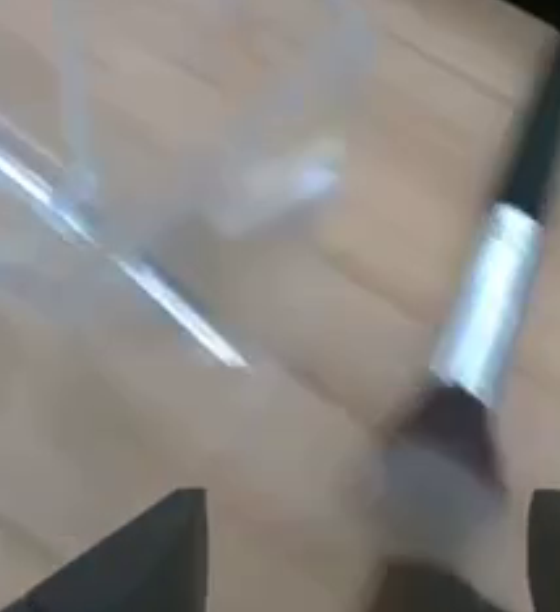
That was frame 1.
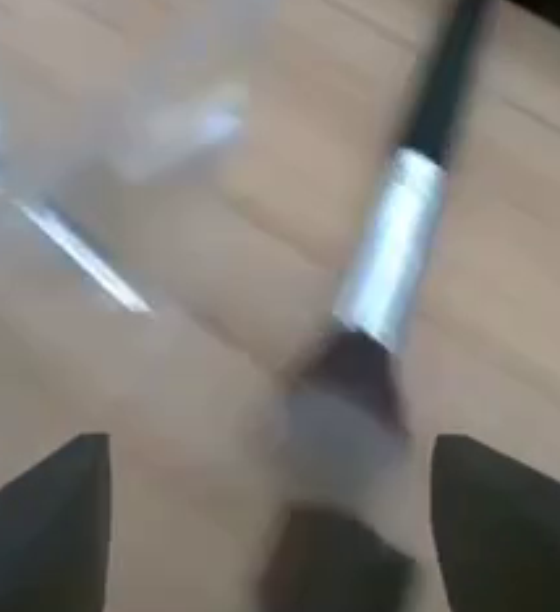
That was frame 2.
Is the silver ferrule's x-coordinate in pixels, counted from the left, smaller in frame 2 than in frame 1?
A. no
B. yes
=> B
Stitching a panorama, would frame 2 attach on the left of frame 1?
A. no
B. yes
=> A
